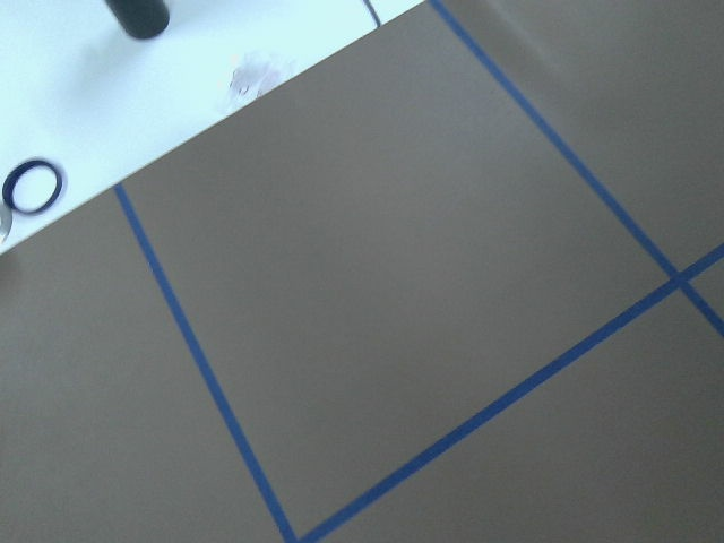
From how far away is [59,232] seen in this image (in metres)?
0.588

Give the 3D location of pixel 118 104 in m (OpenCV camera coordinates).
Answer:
(-0.304, -0.211, 0.654)

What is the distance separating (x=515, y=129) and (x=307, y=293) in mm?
288

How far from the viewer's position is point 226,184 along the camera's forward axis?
1.899 feet

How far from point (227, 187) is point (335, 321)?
0.196 metres

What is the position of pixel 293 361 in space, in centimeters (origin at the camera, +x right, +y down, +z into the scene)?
(-6.7, 8.6, 51.3)

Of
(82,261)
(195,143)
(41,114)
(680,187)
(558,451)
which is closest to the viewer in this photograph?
(558,451)

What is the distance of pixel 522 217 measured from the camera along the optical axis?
0.526 meters

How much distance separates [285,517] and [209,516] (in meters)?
0.071

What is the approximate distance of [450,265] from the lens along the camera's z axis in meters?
0.517

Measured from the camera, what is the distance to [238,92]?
24.71 inches

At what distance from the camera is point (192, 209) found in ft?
1.882

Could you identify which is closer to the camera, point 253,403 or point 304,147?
point 253,403

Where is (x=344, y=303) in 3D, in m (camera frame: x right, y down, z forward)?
(-0.017, 0.030, 0.522)

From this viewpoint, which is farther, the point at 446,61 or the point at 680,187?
the point at 446,61

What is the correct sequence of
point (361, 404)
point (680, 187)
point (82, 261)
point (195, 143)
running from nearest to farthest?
1. point (361, 404)
2. point (680, 187)
3. point (82, 261)
4. point (195, 143)

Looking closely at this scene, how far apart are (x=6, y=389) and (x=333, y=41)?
0.525 m

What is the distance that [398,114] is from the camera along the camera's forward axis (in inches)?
23.12

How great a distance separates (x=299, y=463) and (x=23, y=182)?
473 mm

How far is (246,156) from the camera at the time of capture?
1.934 ft

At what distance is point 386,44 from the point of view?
0.626 metres

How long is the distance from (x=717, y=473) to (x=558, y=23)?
511 millimetres

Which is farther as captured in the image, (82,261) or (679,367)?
(82,261)
